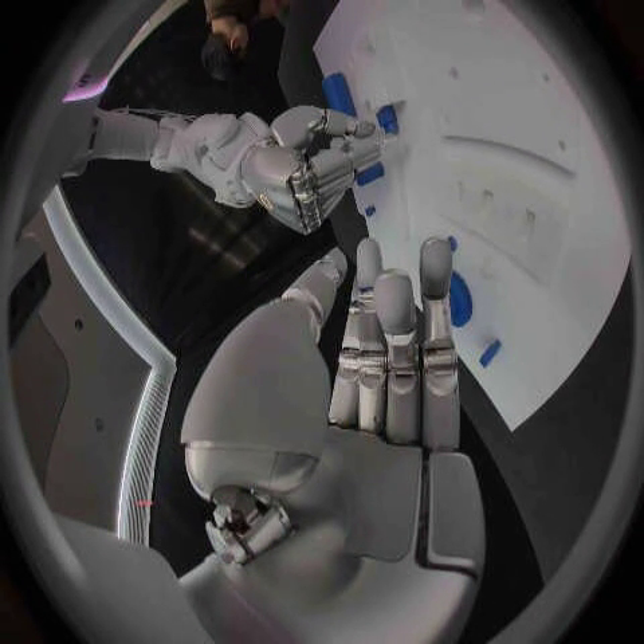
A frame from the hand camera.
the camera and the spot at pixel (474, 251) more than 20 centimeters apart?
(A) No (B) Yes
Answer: A
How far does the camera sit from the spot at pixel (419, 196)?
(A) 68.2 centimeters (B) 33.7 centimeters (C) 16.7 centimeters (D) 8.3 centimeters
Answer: C
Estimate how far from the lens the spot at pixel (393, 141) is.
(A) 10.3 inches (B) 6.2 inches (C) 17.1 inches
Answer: B
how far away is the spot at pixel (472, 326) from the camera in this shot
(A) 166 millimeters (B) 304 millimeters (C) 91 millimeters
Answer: A
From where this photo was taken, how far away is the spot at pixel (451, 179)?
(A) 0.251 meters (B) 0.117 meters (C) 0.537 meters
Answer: B
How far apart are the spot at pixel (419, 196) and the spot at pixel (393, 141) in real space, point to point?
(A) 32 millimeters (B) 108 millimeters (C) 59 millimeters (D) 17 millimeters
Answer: C
